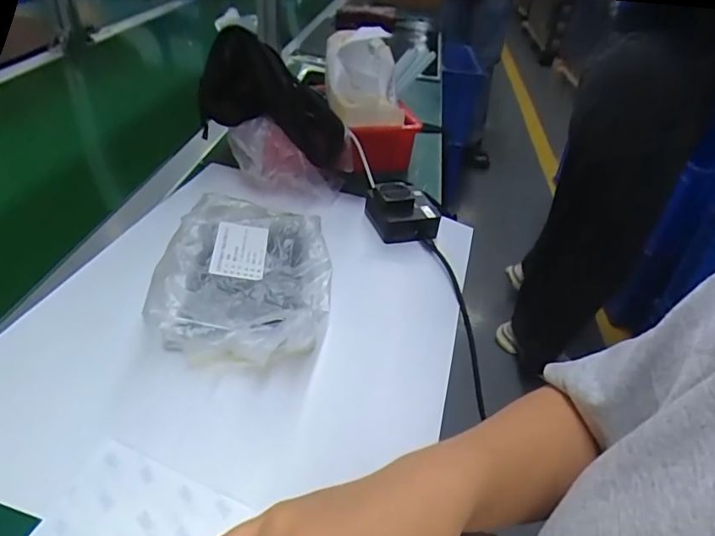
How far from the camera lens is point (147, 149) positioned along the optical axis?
129.2 cm

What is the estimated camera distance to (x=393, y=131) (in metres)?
0.663

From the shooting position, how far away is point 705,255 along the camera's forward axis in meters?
1.309

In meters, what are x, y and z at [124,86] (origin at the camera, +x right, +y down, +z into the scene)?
(-0.547, -0.425, 1.158)

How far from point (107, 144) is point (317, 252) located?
96.6cm

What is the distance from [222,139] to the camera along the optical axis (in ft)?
2.130

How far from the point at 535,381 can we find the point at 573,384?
120.8 cm

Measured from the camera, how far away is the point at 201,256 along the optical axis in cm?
46.4

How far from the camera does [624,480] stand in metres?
0.233

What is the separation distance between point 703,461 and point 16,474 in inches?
15.72

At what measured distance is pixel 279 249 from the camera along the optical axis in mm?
499

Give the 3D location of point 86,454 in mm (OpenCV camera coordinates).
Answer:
(-187, 128, 341)

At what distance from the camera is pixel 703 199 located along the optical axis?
3.900 feet

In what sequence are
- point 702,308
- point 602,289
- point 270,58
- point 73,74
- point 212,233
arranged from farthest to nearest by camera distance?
point 602,289 → point 73,74 → point 270,58 → point 212,233 → point 702,308

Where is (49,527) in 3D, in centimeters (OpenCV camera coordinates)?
(-19.3, 16.3, 31.0)

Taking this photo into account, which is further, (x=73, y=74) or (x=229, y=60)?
(x=73, y=74)

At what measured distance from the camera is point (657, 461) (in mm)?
225

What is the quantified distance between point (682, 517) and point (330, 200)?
0.499 m

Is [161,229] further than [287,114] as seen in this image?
No

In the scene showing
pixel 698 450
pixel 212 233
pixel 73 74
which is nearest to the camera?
pixel 698 450

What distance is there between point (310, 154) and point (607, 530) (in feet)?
1.637

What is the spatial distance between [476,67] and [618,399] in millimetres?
1738

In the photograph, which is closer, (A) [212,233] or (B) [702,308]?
(B) [702,308]
